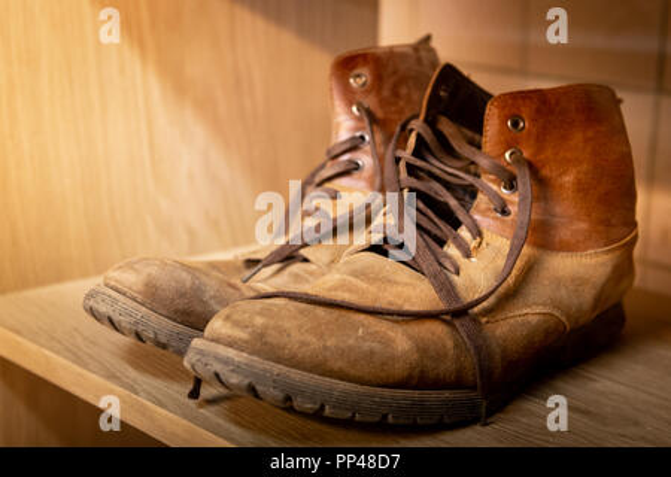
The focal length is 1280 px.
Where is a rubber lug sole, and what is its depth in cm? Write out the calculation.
Pixel: (372, 397)
Edge pixels: (187, 367), (616, 337)
Apparent size = sqrt((616 - 187)**2 + (367 - 337)**2) = 430 px
True size ~ 21.7 cm
Depth = focal length * true size / apparent size = 1280 * 21.7 / 430 = 64.6 cm
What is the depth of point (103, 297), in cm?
71.3
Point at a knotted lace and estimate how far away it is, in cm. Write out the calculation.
Pixel: (440, 230)
Edge pixels: (455, 125), (482, 412)
Apparent size = sqrt((482 - 455)**2 + (412 - 125)**2) = 288 px
True size ~ 16.4 cm
Depth = focal length * true size / apparent size = 1280 * 16.4 / 288 = 72.9 cm
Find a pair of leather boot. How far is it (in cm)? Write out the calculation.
Pixel: (461, 267)
Edge pixels: (117, 330), (631, 164)
Apparent size = sqrt((631 - 117)**2 + (330 - 164)**2) = 540 px
True size ~ 29.9 cm
Depth = focal length * true size / apparent size = 1280 * 29.9 / 540 = 70.9 cm
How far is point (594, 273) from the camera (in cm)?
72.0
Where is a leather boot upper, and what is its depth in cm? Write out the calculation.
Pixel: (527, 294)
Edge pixels: (300, 368), (631, 166)
Apparent size = sqrt((631 - 300)**2 + (368 - 166)**2) = 388 px
True size ~ 21.4 cm
Depth = focal length * true size / apparent size = 1280 * 21.4 / 388 = 70.6 cm
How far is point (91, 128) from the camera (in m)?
0.902
